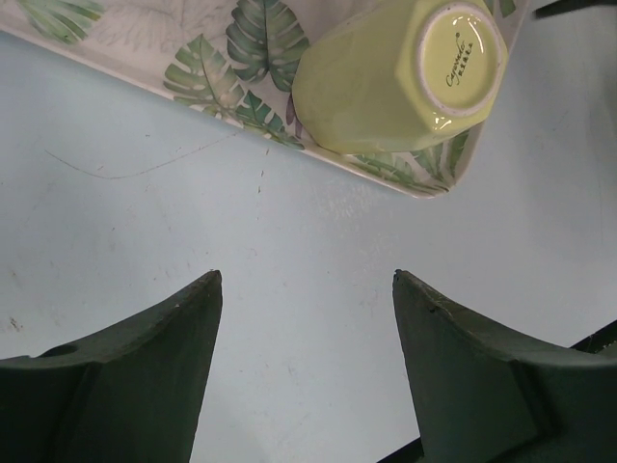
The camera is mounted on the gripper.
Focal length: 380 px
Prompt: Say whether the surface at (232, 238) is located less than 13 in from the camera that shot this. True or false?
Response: True

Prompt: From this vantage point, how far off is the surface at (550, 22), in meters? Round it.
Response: 0.33 m

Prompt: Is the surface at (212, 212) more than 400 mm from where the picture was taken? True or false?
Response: False

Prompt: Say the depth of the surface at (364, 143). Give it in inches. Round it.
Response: 9 in

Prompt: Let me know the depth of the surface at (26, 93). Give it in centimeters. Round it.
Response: 21 cm

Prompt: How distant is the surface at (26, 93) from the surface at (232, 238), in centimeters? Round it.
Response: 14 cm

